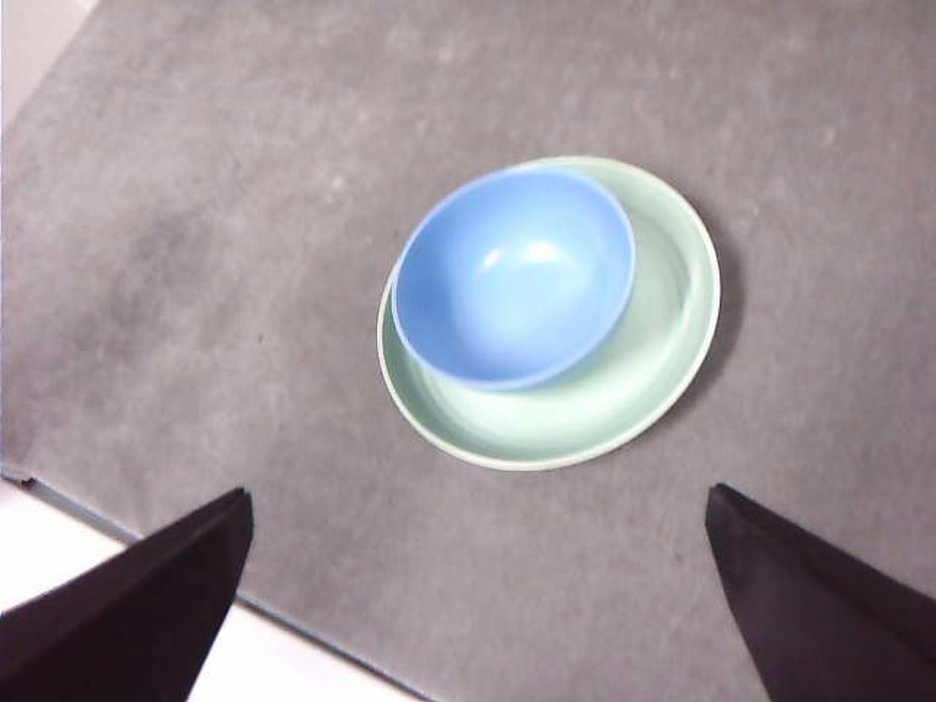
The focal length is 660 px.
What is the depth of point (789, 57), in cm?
41.3
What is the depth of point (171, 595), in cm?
9.6
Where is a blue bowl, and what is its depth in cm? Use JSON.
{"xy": [515, 274], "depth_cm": 41.7}
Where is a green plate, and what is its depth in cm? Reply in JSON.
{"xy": [571, 420], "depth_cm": 36.4}
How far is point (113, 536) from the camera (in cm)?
44.4
